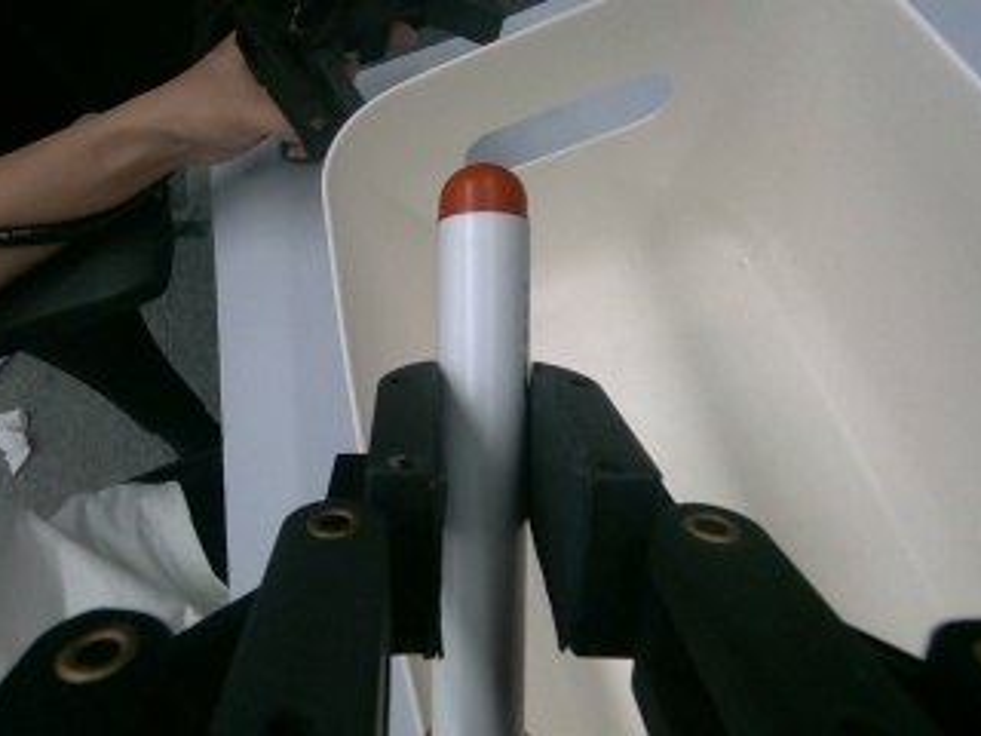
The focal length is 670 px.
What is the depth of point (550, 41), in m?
0.231
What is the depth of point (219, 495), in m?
0.471
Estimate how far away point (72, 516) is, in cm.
46.1
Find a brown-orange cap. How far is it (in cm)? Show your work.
Location: (482, 191)
Opposite edges: (442, 192), (521, 189)
Size in pixels = √((521 - 442)² + (192 - 189)²) = 79 px
True size ≈ 1.2 cm
Depth = focal length · true size / size in pixels = 670 · 1.2 / 79 = 10.2 cm
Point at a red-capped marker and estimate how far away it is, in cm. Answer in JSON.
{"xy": [476, 703], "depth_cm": 9.2}
